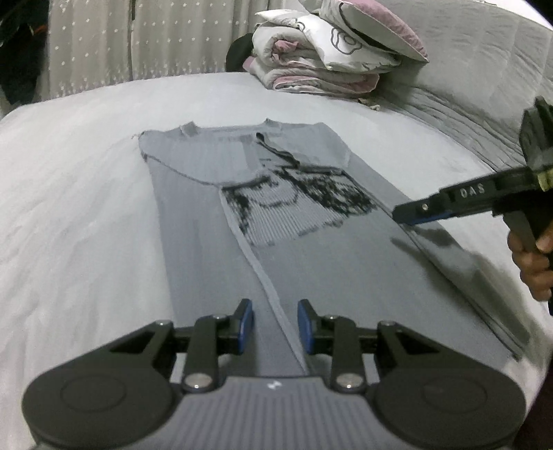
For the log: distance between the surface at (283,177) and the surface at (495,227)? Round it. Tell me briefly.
Approximately 14 in.
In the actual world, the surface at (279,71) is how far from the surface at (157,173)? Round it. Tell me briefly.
approx 31 in
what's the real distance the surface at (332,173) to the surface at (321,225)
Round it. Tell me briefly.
The distance is about 5 in.
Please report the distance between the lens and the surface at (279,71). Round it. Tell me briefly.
I'd estimate 32 in.
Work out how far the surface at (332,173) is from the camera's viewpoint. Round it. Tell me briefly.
Depth: 13 in.
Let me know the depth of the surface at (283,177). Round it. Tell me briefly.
About 12 in from the camera.
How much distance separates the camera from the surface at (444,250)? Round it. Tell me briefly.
Estimated at 9 in.
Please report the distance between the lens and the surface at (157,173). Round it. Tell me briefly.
About 11 in from the camera.
